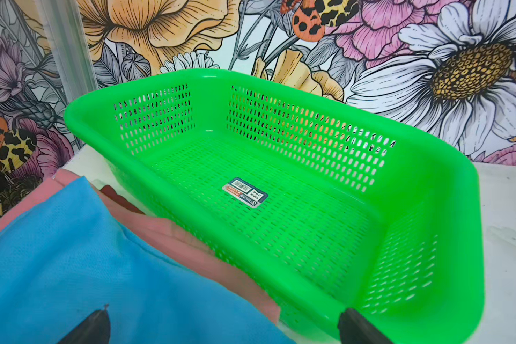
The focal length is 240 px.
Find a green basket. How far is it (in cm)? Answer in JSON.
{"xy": [362, 233], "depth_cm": 27.1}
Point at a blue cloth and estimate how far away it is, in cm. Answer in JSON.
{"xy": [53, 287], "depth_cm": 12.3}
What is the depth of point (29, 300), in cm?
11.9
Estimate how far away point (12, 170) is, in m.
0.316
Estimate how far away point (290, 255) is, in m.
0.241
